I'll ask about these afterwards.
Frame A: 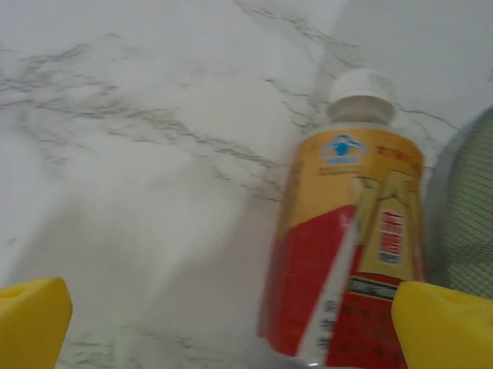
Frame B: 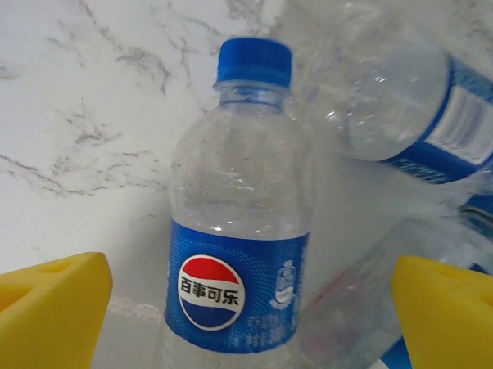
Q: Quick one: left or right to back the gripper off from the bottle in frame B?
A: Left
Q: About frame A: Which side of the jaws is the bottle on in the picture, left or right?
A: Right
